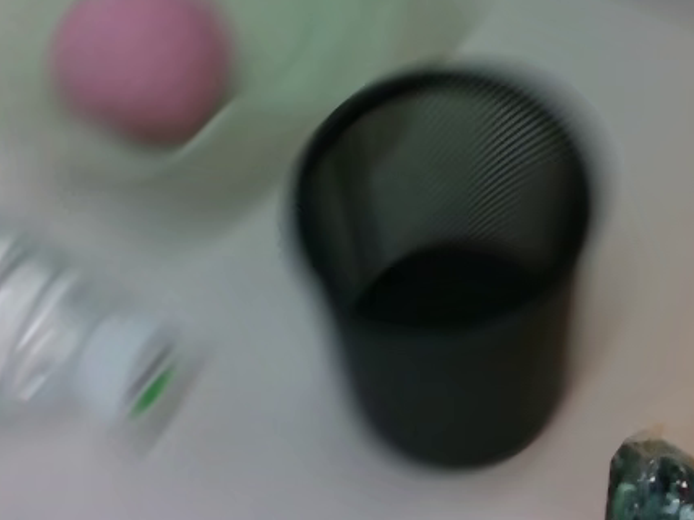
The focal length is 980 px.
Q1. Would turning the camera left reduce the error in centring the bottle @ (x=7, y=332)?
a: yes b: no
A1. a

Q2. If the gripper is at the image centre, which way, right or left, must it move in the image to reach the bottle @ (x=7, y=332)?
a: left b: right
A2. a

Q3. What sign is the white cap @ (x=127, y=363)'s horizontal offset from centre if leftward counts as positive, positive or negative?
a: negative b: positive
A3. b

